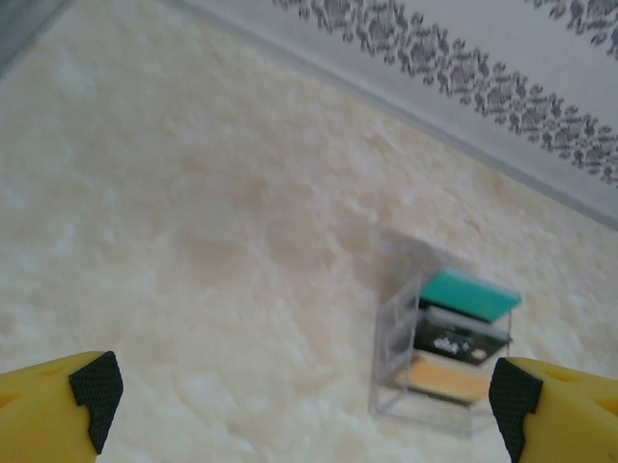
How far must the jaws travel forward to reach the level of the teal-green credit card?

About 20.2 centimetres, forward only.

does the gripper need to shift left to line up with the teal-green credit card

nope

